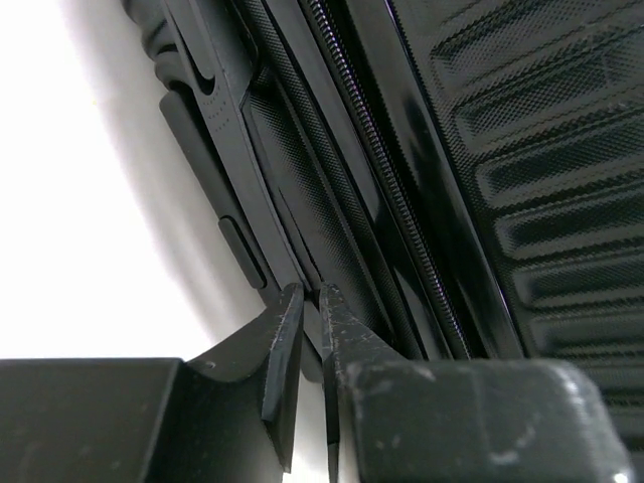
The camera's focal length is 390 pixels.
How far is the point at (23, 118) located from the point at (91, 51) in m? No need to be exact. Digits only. 0.05
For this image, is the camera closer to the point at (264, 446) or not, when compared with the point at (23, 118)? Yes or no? Yes.
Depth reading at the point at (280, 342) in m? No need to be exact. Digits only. 0.09
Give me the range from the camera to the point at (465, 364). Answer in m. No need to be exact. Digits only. 0.03
